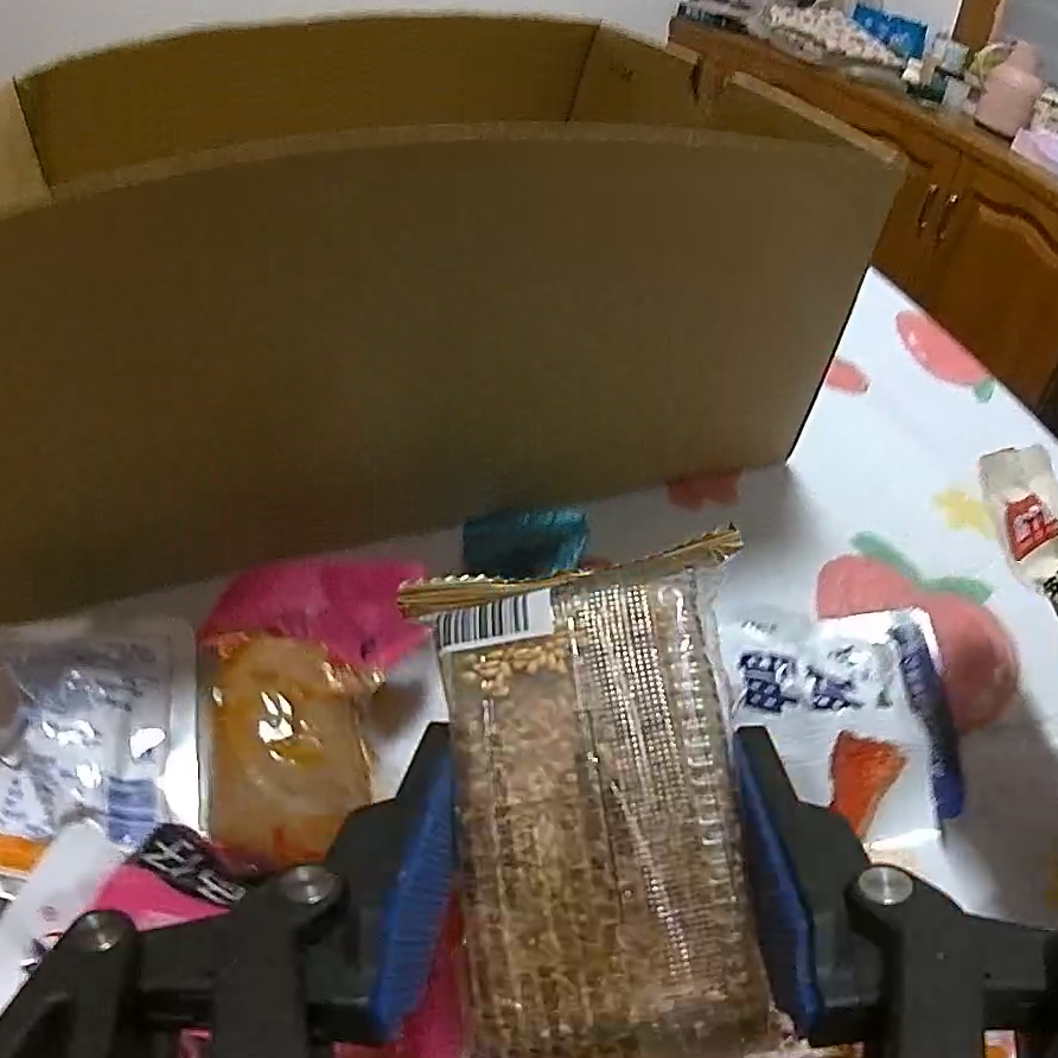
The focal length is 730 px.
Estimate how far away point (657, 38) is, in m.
1.844
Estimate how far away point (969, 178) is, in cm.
117.1
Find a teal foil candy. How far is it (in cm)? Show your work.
Pixel: (512, 545)
Endpoints: (462, 548), (587, 541)
Size in the image = √((587 − 462)² + (548 − 541)²) = 125 px
Real size ≈ 3.7 cm
Distance = focal length × real size / size in the image = 730 × 3.7 / 125 = 21.6 cm
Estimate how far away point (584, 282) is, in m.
0.172
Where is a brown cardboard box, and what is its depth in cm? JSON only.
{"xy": [203, 304], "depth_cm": 13.2}
